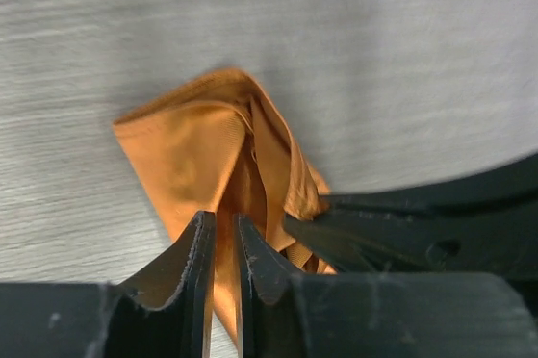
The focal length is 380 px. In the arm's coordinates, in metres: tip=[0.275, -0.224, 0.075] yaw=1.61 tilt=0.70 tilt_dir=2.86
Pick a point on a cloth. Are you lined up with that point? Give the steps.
Cloth: pixel (212, 146)
Where the gripper would land if lowered vertically: (199, 194)
Offset right in the image ~ 0.007 m
Offset up in the image ~ 0.025 m
Image right, in the arm's axes = (cos(yaw), sin(yaw)) = (cos(1.61), sin(1.61)) = (-0.039, 0.999)
Image up, in the arm's axes = (-sin(yaw), cos(yaw)) = (-0.999, -0.039)
Move = offset right * image right + offset up * image up = 0.007 * (-0.039, 0.999) + 0.025 * (-0.999, -0.039) = (-0.025, 0.006) m
Target = tip + move = (0.275, -0.224) + (-0.025, 0.006) = (0.250, -0.218) m
Length of the move = sqrt((-0.025)**2 + 0.006**2) = 0.026 m
Lined up (within 0.02 m)? 0.026 >= 0.02, so no
